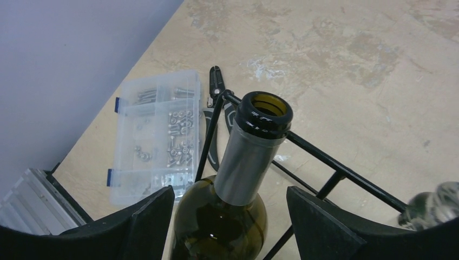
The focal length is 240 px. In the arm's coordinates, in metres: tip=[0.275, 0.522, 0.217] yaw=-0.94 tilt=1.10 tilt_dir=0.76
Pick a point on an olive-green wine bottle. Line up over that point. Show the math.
Olive-green wine bottle: pixel (220, 223)
Where the gripper would land: (229, 190)
Error right in the picture ~ -0.009 m
Error up in the picture ~ -0.019 m
Picture right, in the arm's axes = (cos(yaw), sin(yaw)) = (cos(-0.94), sin(-0.94)) = (0.590, -0.808)
Picture up, in the arm's axes = (-sin(yaw), cos(yaw)) = (0.808, 0.590)
Move = error right * picture right + error up * picture up = -0.009 * (0.590, -0.808) + (-0.019) * (0.808, 0.590) = (-0.021, -0.004) m
New position = tip + move = (0.275, 0.522) + (-0.021, -0.004) = (0.254, 0.518) m
Length of the move = sqrt((-0.021)**2 + (-0.004)**2) = 0.021 m
Lined up to begin with (within 0.02 m)? 0.021 >= 0.02, so no
